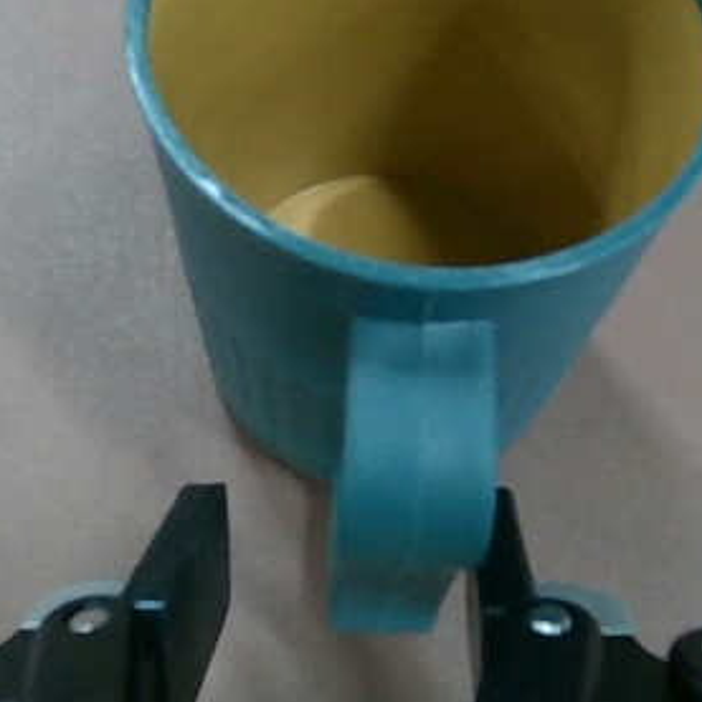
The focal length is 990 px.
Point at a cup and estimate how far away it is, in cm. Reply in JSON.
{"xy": [429, 54], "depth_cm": 17.3}
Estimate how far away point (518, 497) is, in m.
0.195
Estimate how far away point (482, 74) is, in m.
0.173
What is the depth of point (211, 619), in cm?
15.4
